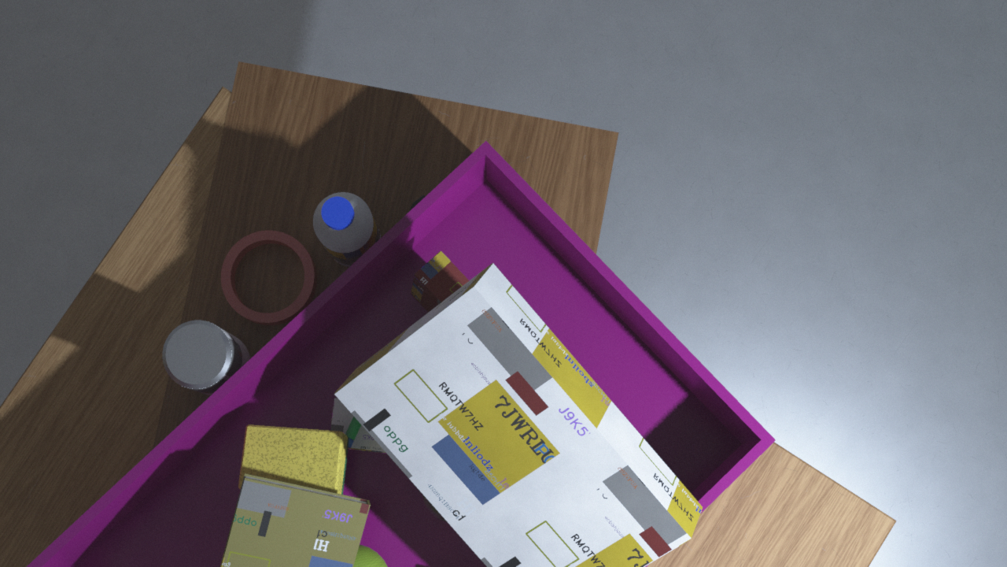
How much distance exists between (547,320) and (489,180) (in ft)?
0.519

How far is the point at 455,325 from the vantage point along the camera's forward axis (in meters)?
1.346

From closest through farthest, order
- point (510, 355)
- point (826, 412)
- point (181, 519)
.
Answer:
point (510, 355) → point (181, 519) → point (826, 412)

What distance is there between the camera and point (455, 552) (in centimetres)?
154.2

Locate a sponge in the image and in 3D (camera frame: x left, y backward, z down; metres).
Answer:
(296, 456), at (0.201, -1.476, 0.168)

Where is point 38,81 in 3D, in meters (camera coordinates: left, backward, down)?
(0.701, -2.296, -0.305)

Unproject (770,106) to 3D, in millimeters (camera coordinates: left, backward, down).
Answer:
(-402, -2292, -266)

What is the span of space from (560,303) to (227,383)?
354 millimetres

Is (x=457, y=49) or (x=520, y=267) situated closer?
(x=520, y=267)

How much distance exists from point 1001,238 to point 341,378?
45.54 inches

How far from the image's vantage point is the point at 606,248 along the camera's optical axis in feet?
7.420

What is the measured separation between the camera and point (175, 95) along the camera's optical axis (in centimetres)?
229.3

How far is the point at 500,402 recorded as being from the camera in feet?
4.470

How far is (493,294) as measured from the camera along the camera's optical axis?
1.342m

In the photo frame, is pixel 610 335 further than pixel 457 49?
No

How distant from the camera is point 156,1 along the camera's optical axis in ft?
7.589

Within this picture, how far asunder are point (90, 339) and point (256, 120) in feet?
0.937

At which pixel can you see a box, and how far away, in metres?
(517, 439), 1.373 metres

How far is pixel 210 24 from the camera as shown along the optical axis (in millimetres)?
2308
